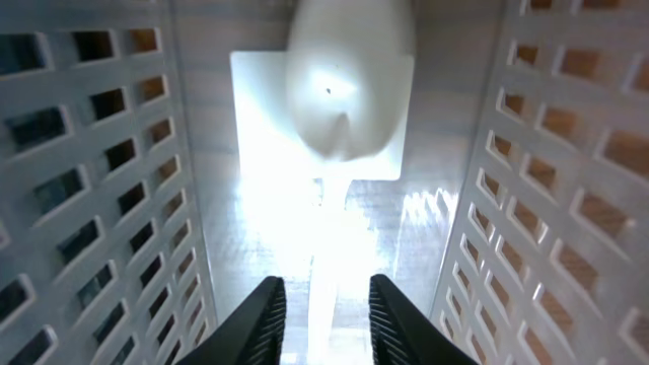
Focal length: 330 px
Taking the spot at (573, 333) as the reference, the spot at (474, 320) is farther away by 4 cm.
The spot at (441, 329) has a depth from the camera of 14 cm.
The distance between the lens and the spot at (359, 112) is 10 cm.
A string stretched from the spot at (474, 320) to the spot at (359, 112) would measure 8 cm.
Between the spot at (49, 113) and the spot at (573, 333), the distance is 12 cm.
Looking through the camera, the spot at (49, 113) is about 7 cm away.
